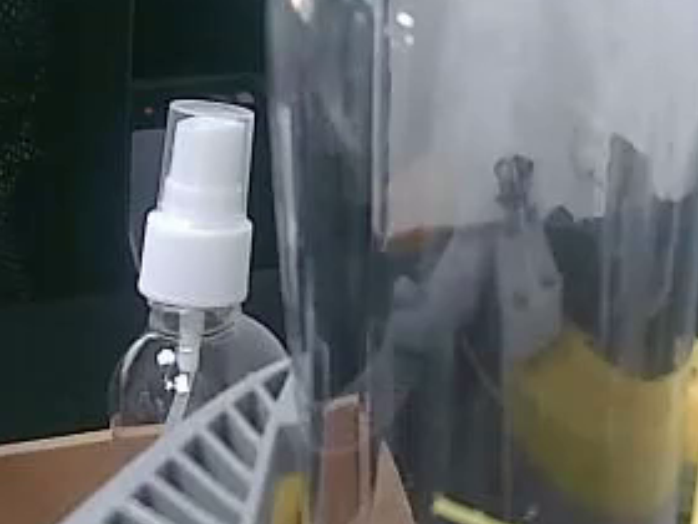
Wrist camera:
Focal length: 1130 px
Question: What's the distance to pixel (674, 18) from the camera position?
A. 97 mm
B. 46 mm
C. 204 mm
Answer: A

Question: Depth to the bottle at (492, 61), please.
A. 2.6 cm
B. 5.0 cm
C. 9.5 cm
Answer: C

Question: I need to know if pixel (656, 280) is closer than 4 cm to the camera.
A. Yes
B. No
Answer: B

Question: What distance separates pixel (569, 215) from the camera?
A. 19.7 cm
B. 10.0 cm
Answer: B

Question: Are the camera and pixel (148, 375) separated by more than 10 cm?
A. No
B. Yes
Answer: B

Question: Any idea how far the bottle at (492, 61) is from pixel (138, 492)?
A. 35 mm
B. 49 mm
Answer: B

